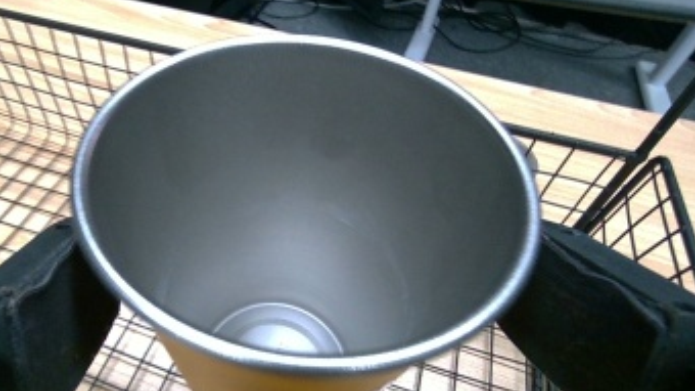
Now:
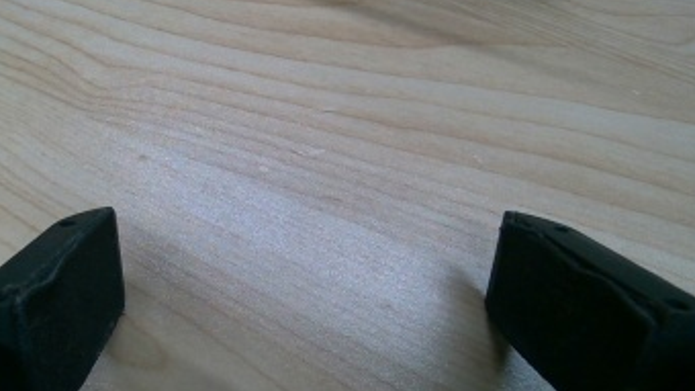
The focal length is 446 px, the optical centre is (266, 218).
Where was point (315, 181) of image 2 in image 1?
out of view
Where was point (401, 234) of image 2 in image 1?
out of view
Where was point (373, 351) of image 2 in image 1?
out of view
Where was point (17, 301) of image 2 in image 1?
on the gripper
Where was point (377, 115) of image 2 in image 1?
out of view
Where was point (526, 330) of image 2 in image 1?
on the gripper
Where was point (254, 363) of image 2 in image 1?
out of view
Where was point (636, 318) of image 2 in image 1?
on the gripper
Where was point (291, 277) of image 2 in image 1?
out of view
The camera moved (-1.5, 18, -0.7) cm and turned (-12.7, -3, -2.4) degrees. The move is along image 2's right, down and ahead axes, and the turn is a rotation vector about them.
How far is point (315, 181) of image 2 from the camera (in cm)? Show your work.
Match in image 1: out of view, so can't triangulate
Estimated depth ≈ 11.5 cm
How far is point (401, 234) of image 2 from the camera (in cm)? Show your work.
Match in image 1: out of view, so can't triangulate
Estimated depth ≈ 10.8 cm
